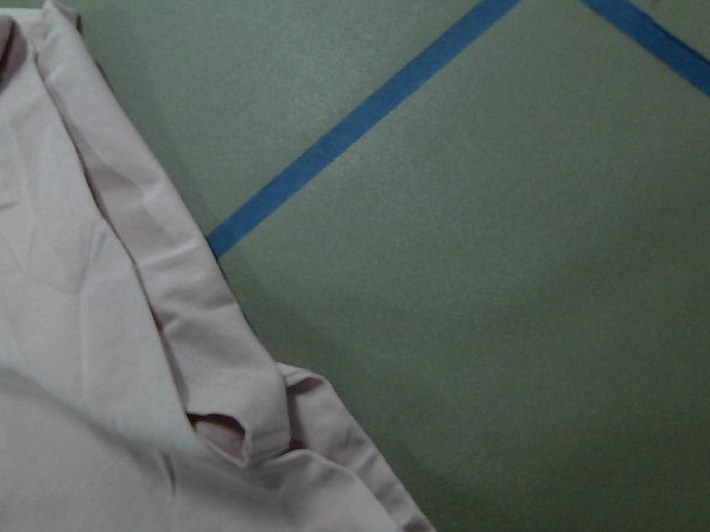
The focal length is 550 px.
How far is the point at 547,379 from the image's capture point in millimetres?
159

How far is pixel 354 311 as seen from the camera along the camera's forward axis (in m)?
0.177

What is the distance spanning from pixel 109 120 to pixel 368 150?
107 mm

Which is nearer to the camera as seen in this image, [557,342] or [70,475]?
[557,342]

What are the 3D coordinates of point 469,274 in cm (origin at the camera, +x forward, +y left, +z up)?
(17.2, -3.6, -0.3)

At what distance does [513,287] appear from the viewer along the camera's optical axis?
16.8 centimetres

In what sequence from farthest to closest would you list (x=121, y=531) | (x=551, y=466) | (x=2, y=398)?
(x=2, y=398), (x=121, y=531), (x=551, y=466)

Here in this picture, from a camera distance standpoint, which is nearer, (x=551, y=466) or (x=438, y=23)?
(x=551, y=466)

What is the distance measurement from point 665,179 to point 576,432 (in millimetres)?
80

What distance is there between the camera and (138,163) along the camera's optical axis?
0.689 ft

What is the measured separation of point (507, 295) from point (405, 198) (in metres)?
0.046

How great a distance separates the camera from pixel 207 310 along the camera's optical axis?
187 millimetres

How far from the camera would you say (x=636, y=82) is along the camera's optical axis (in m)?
0.176

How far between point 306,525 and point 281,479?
0.015m

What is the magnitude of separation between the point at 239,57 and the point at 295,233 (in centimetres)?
7.9

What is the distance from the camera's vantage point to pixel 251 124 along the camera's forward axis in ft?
0.673

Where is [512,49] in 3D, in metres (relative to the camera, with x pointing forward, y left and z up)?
(0.189, -0.054, 0.075)

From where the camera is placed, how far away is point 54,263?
0.204 m

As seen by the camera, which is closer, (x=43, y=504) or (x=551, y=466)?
(x=551, y=466)

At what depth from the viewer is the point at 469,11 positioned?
19.6 centimetres

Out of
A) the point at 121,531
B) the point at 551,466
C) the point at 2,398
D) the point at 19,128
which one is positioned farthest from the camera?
the point at 19,128

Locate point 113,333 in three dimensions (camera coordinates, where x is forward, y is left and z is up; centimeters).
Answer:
(18.7, 8.2, -2.3)

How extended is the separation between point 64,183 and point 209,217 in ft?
0.207
